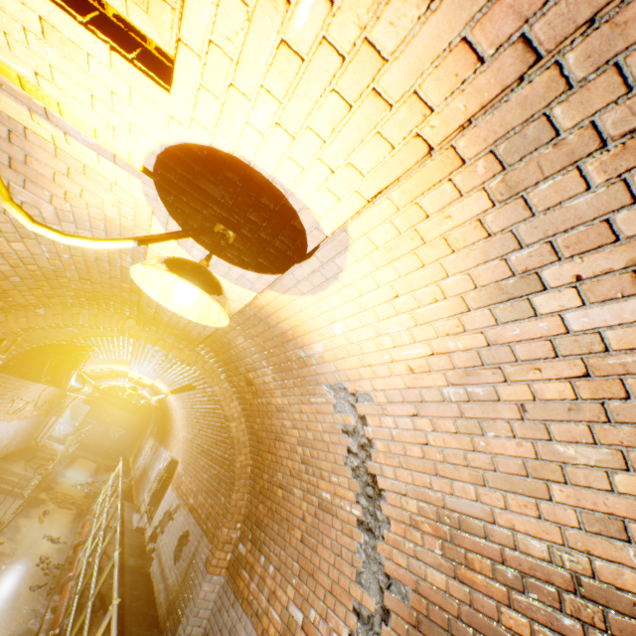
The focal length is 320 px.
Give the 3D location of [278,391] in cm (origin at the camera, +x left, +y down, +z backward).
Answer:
(44, 82, -355)

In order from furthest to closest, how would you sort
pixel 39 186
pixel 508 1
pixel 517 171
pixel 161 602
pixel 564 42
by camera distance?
pixel 161 602 → pixel 39 186 → pixel 517 171 → pixel 564 42 → pixel 508 1

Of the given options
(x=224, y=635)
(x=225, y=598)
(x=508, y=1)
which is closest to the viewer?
(x=508, y=1)

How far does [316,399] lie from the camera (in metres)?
2.94

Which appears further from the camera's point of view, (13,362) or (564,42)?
(13,362)

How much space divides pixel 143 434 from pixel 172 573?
2084 centimetres

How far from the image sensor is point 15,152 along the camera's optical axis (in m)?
1.87

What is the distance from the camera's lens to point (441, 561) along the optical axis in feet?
6.28

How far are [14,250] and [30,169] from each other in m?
1.02

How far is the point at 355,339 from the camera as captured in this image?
2141 millimetres

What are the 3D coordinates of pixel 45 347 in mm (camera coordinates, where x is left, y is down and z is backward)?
(5056, 543, -5895)

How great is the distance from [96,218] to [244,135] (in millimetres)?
1617

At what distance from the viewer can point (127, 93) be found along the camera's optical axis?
1.23 m

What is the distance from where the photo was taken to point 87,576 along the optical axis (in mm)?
4648

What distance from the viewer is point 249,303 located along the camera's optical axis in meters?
2.75

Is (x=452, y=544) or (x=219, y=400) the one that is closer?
(x=452, y=544)

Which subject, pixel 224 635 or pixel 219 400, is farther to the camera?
pixel 219 400

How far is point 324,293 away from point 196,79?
4.15ft

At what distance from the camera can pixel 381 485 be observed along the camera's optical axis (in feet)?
7.82

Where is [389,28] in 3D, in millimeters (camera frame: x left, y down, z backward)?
(-177, -721, -791)

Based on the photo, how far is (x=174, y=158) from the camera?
1434 millimetres

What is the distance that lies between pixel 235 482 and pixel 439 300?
4.40m

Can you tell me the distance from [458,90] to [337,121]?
1.19ft
